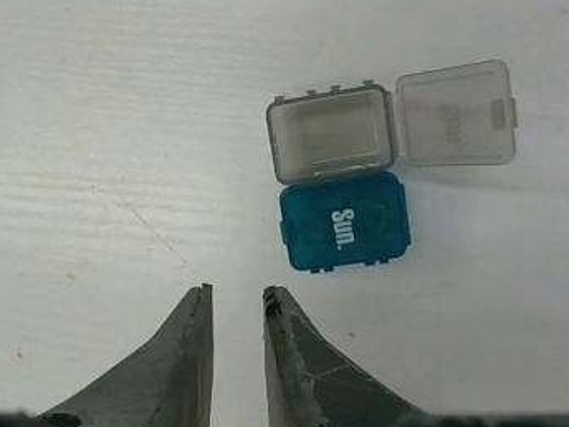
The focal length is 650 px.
pixel column 406, row 19 depth from viewpoint - 0.22 metres
pixel column 559, row 340 depth from viewpoint - 0.24 metres
pixel column 5, row 209 depth from viewpoint - 0.24 metres
pixel column 432, row 222 depth from viewpoint - 0.23 metres
pixel column 374, row 176 depth from viewpoint - 0.20 metres
pixel column 465, row 242 depth from viewpoint - 0.23 metres
estimated depth of pixel column 229, row 93 - 0.22 metres
